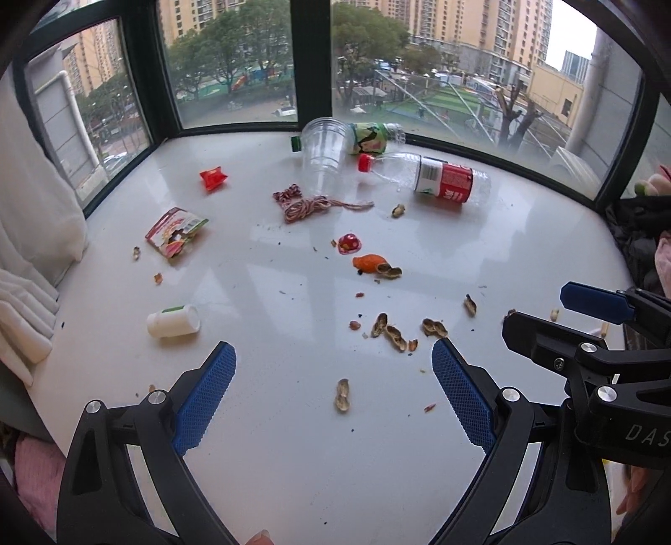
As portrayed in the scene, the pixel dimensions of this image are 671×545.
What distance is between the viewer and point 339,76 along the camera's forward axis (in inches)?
17.28

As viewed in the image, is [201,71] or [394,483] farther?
[201,71]

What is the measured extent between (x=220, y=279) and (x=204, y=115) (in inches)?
22.59

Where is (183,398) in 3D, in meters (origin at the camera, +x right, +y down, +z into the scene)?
(-0.050, 0.042, 0.068)

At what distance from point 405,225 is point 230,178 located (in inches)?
13.06

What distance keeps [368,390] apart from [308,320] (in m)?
0.098

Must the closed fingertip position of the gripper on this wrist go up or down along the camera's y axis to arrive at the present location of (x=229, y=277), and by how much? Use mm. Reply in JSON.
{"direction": "up", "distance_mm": 28}

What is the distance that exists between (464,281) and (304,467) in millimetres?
280

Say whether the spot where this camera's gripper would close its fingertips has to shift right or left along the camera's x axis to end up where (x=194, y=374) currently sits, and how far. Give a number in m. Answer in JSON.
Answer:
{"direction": "left", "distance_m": 0.052}

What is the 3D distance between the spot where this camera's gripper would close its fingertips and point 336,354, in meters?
0.130

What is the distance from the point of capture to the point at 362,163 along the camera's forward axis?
39.2 cm

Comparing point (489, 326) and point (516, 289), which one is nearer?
point (489, 326)

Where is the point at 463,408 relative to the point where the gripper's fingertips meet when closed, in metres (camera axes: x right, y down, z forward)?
(0.048, 0.015, -0.055)

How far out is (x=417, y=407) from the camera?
0.709 ft

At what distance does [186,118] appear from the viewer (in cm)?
58.2

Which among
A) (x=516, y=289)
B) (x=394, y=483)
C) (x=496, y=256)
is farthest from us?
(x=496, y=256)

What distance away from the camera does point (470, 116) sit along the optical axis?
0.431 m

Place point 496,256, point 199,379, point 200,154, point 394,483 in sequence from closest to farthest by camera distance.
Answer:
point 199,379 → point 394,483 → point 496,256 → point 200,154

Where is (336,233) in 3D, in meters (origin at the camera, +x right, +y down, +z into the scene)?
(0.004, -0.053, 0.349)

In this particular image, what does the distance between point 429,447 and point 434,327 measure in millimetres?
130

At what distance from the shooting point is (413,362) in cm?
24.3

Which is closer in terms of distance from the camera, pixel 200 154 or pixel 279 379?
pixel 279 379

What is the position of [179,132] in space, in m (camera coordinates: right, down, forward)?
(-0.474, -0.432, 0.606)

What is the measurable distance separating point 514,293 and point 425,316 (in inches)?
5.72

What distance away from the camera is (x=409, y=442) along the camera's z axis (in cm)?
19.5

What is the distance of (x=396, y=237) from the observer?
0.345 meters

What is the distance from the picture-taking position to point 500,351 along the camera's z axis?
0.243 meters
